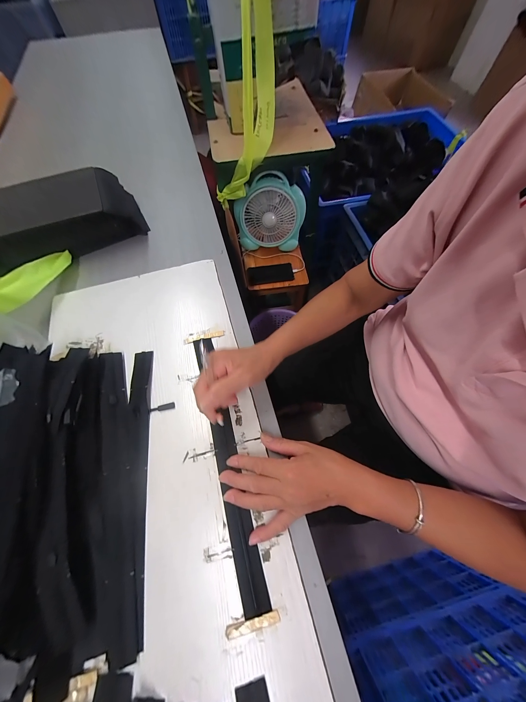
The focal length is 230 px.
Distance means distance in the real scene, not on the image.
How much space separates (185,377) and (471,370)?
36.4cm

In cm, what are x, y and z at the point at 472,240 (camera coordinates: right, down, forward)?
(18.4, -9.7, 20.4)

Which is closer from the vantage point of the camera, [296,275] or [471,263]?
[471,263]

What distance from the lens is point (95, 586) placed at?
0.26 m

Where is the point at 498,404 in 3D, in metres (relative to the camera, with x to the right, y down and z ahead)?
(0.224, 0.051, 0.221)

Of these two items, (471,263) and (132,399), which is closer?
(471,263)

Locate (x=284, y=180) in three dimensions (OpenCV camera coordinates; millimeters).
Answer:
(68, -537, 730)

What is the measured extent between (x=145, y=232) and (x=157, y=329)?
26.5cm

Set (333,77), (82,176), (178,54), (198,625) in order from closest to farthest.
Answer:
1. (198,625)
2. (82,176)
3. (333,77)
4. (178,54)

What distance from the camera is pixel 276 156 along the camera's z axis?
0.62m

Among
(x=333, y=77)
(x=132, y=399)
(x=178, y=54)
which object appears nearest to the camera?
(x=132, y=399)

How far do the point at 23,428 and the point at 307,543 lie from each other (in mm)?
394

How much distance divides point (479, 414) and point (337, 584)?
0.87m

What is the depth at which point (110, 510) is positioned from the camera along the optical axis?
29.4cm

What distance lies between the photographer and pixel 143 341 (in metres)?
0.40

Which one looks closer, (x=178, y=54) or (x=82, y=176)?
(x=82, y=176)

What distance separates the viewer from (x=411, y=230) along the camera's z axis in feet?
0.85

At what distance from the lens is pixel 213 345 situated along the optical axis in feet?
1.31

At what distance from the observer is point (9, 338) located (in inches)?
14.56

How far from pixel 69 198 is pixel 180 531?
62.8 cm

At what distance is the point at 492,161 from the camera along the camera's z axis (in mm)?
180

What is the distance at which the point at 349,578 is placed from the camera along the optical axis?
0.77m

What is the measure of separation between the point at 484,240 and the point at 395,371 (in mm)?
205
